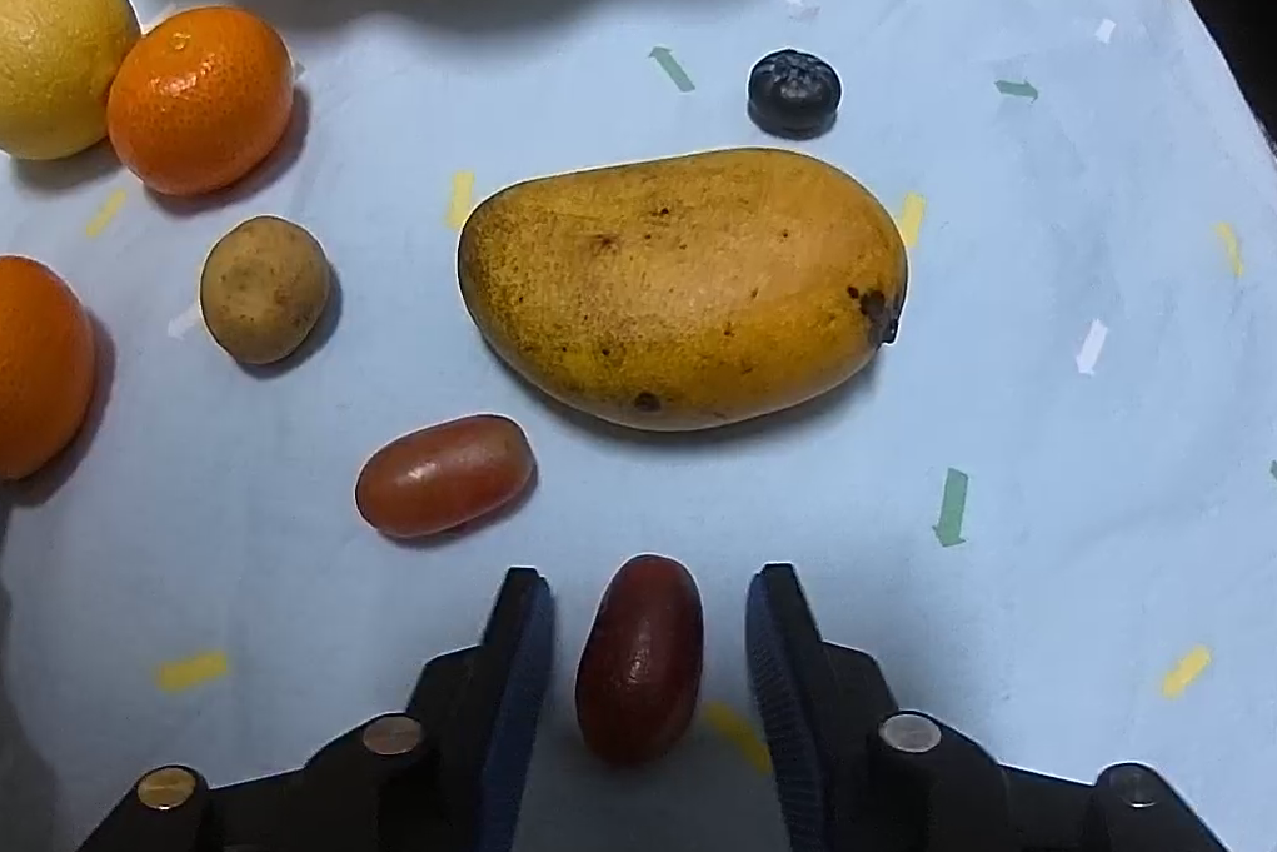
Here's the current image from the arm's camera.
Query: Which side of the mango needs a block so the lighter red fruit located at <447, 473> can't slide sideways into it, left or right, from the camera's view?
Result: left
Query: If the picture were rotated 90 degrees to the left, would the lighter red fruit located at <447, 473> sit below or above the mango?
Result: below
